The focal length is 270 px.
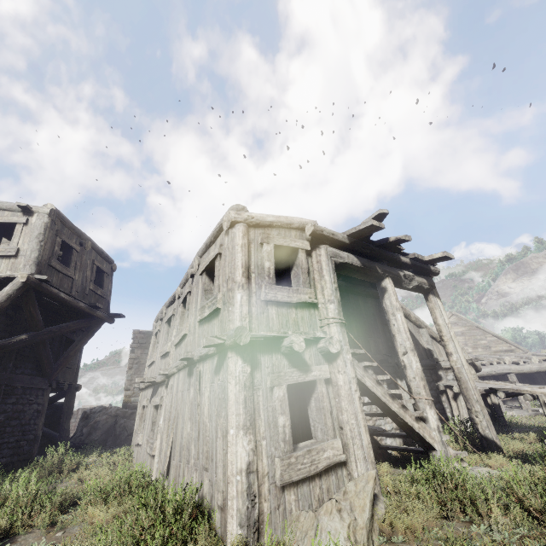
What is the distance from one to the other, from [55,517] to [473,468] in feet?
27.3

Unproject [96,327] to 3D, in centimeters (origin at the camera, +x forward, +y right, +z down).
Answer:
(1269, -819, 252)

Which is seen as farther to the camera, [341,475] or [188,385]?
[188,385]

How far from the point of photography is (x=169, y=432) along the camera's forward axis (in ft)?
20.8

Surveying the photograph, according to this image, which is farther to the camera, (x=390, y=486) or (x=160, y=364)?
(x=160, y=364)

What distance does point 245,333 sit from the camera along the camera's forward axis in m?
4.32

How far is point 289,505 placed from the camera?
3.87 metres

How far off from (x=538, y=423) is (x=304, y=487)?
45.8 feet

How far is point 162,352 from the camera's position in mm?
9234

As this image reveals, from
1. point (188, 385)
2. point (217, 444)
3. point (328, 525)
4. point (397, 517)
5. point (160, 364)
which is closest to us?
point (328, 525)

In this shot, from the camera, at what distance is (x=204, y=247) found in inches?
279

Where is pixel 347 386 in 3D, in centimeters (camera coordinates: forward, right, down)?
(510, 139, 213)

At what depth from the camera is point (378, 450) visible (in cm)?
730

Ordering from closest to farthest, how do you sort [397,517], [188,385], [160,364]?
[397,517] → [188,385] → [160,364]

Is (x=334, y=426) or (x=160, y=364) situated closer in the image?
(x=334, y=426)

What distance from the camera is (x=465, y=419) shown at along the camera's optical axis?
8.41 meters

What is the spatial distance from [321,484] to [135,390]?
22080mm

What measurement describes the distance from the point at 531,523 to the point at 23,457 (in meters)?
15.0

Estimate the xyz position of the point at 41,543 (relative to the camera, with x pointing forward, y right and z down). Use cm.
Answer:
(393, -334, 389)

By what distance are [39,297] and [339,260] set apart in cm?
1103

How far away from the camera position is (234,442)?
12.6 ft

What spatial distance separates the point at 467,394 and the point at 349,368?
14.7ft

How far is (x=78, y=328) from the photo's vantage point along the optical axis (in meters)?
11.6
